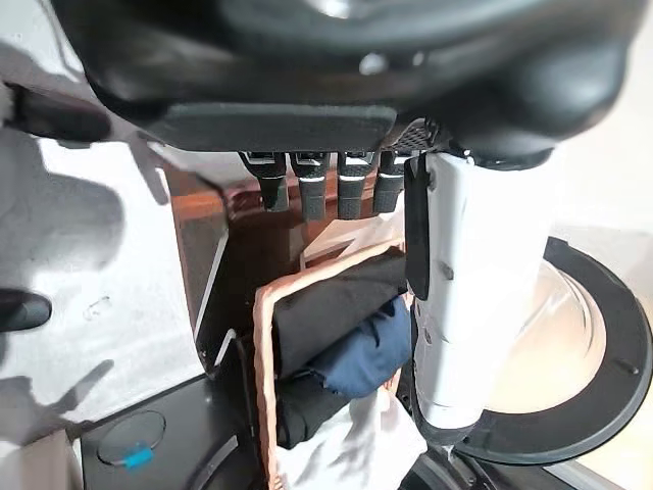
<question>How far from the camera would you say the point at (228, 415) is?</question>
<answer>about 571 mm</answer>
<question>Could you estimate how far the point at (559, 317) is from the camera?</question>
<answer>about 500 mm</answer>
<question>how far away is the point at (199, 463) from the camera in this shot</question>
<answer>about 498 mm</answer>
